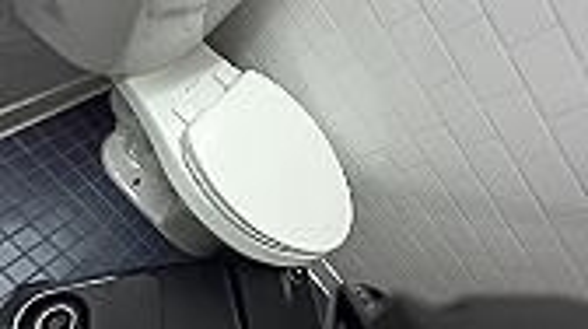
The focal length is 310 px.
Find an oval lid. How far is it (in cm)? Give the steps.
Pixel: (260, 152)
Opposite edges: (215, 108), (343, 237)
Size in the image = √((343 − 215)² + (237 − 108)²) = 182 px
Physical size ≈ 41.5 cm
Depth = focal length × physical size ÷ size in the image = 310 × 41.5 ÷ 182 = 70.7 cm
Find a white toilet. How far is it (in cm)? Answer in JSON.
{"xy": [218, 159], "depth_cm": 58.4}
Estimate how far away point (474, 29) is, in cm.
56.0
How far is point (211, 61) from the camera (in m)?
0.708
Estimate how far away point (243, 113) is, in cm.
66.4
